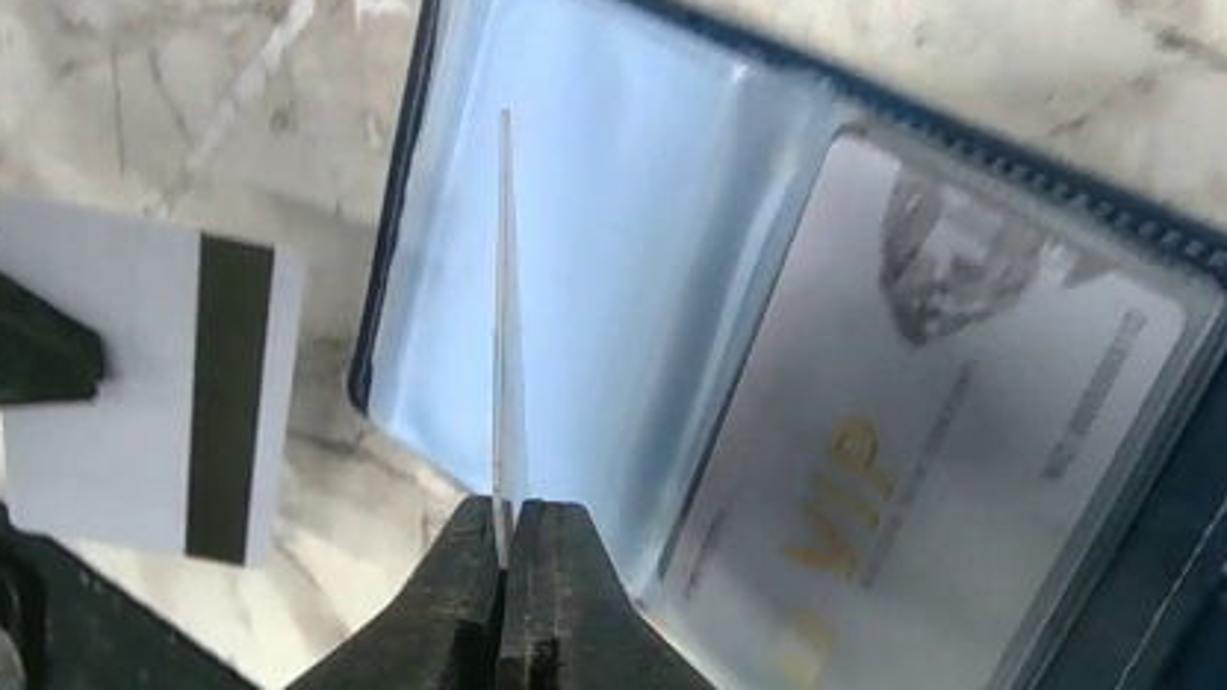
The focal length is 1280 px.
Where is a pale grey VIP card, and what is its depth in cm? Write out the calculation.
Pixel: (983, 352)
Opposite edges: (739, 386), (1095, 556)
Span in pixels = sqrt((1095 - 739)**2 + (556 - 386)**2) = 395 px
Actual span ~ 5.7 cm
Depth = focal length * actual span / span in pixels = 1280 * 5.7 / 395 = 18.5 cm
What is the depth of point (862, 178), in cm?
17.8
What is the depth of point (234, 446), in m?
0.241
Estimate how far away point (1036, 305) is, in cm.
16.3
